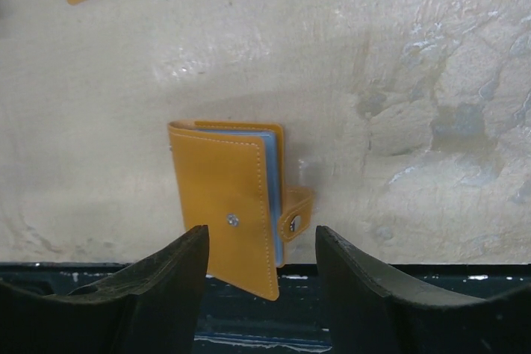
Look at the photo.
jaw tips to the card holder at (x=218, y=159) forward along the approach axis (centimeters) = 5
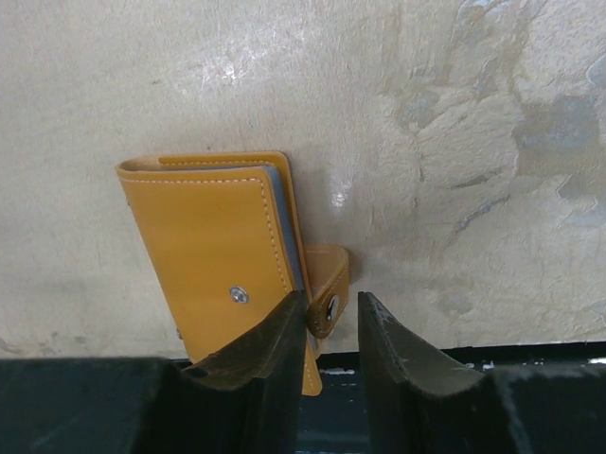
jaw tips to the card holder at (x=210, y=200) forward along the approach axis (centimeters) = 2
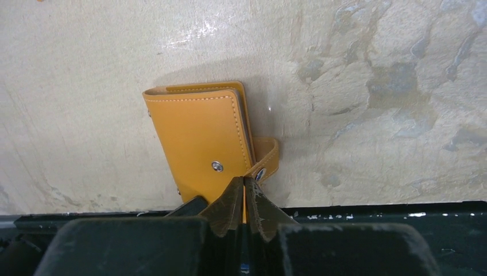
jaw tips to the card holder at (x=213, y=152) forward along the approach axis (centimeters) = 2
